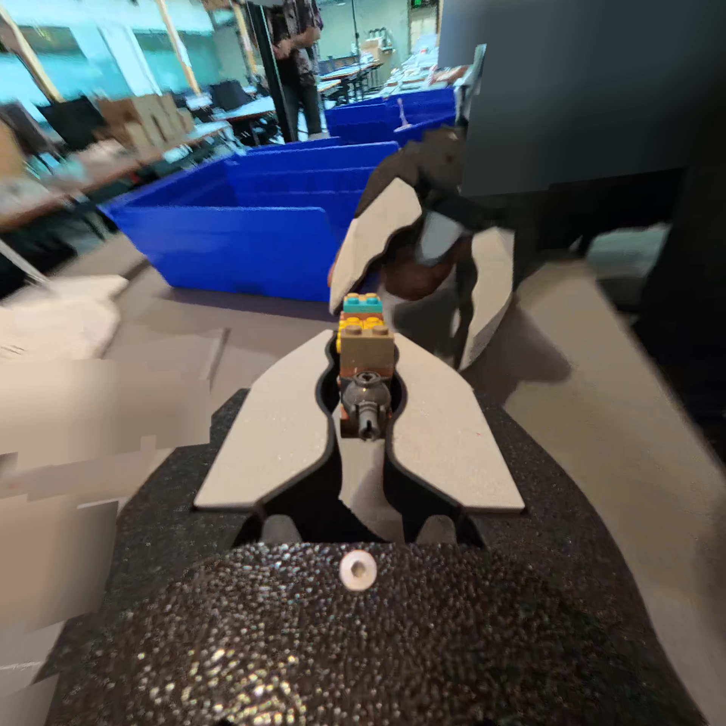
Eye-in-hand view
Query: Which is farther out, the spot at 94,168 or the spot at 395,207?
(a) the spot at 395,207
(b) the spot at 94,168
Result: b
Query: Which object has the greater depth, the spot at 634,340 or the spot at 688,582?
(a) the spot at 688,582
(b) the spot at 634,340
Result: b
Query: What's the 3D distance the spot at 94,168 to the spot at 688,582?
(a) 51.3 centimeters
(b) 267.9 centimeters
(c) 154.4 centimeters
(d) 89.0 centimeters
Result: b
Query: What is the distance between the camera and the spot at 401,145?
(a) 131.4 centimeters
(b) 71.2 centimeters
Result: b
Query: What's the camera's distance to the spot at 317,292?
(a) 20.7 centimeters
(b) 32.3 centimeters
(c) 78.6 centimeters
(d) 50.4 centimeters
Result: b
Query: Please report the distance between the lens and the spot at 119,291.
(a) 42.2 centimeters
(b) 20.6 centimeters
(c) 86.3 centimeters
(d) 176.7 centimeters
Result: a
